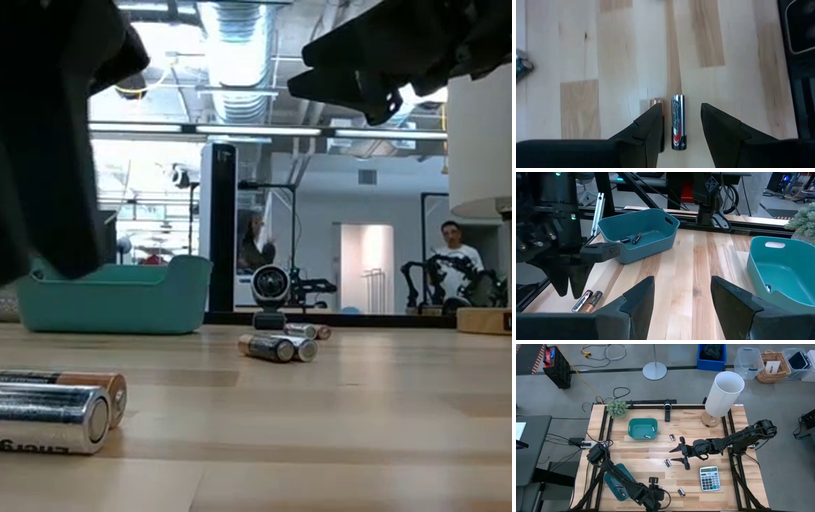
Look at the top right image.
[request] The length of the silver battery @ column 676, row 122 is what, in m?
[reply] It comes to about 0.048 m.
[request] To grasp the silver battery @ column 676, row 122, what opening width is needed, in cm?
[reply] Probably around 1.1 cm.
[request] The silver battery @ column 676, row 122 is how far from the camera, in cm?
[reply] It's roughly 13.2 cm from the lens.
